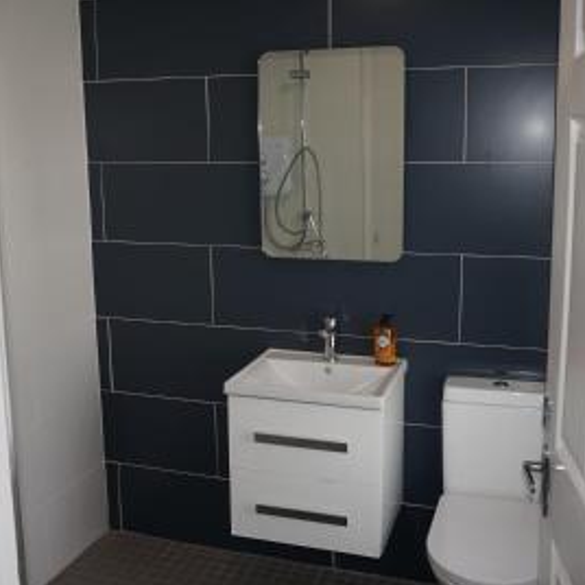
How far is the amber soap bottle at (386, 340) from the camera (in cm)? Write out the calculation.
Endpoints: (385, 313), (385, 366)
Real size ≈ 18.5 cm
Size in the image = 366 - 313 = 53 px
Focal length ≈ 730 px
Depth = focal length · real size / size in the image = 730 · 18.5 / 53 = 254.8 cm
